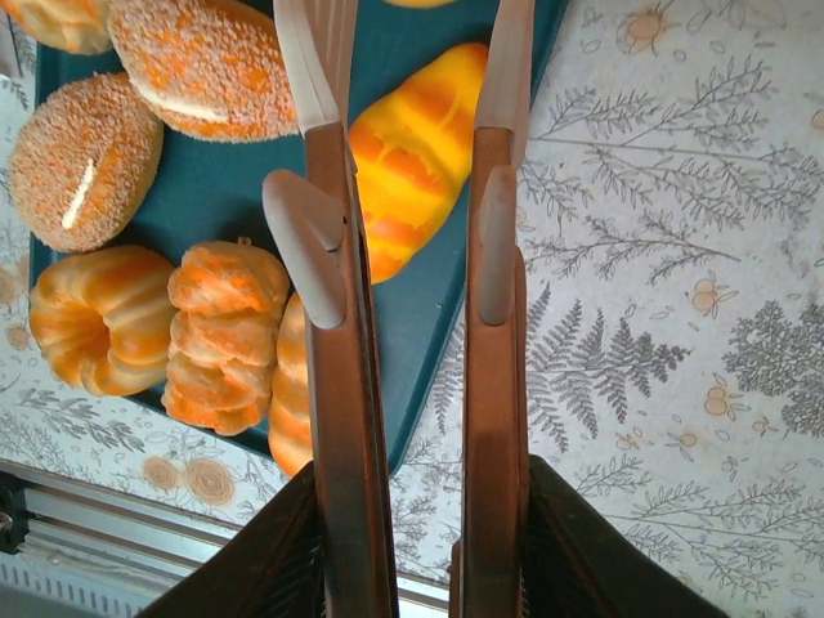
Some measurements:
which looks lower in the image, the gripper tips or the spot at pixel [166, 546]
In the image, the spot at pixel [166, 546] appears lower than the gripper tips.
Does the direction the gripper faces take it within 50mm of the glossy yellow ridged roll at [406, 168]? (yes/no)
Yes.
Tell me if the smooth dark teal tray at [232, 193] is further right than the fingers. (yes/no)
No.
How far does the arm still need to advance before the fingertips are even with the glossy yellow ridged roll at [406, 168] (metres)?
Still 0.157m.
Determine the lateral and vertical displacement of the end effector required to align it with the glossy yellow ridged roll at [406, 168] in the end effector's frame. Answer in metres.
It's 0.006m to the left and 0.029m up in the gripper's frame.
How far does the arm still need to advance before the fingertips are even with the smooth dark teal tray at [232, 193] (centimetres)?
Still 21.3cm.
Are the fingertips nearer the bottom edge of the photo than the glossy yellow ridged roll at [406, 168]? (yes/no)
Yes.
